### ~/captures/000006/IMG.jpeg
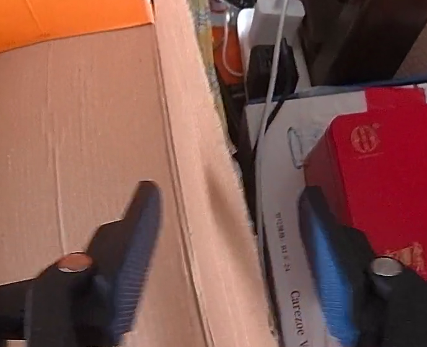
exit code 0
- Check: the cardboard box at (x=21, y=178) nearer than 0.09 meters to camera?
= nope
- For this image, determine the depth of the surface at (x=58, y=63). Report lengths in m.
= 0.214
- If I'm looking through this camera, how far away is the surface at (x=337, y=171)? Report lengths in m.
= 0.213
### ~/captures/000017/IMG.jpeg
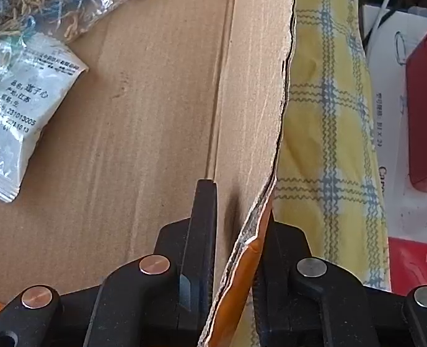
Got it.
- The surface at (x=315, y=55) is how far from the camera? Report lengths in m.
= 0.188
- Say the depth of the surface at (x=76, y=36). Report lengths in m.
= 0.189
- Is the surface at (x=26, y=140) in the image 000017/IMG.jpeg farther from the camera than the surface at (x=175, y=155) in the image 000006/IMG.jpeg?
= nope
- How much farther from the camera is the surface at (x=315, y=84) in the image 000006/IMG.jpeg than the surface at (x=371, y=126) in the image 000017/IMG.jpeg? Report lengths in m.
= 0.198
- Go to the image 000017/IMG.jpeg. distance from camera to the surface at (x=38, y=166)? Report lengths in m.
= 0.171
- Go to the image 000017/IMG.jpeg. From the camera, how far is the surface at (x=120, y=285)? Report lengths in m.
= 0.078
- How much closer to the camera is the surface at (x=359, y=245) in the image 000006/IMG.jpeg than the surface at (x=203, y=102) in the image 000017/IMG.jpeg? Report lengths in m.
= 0.087
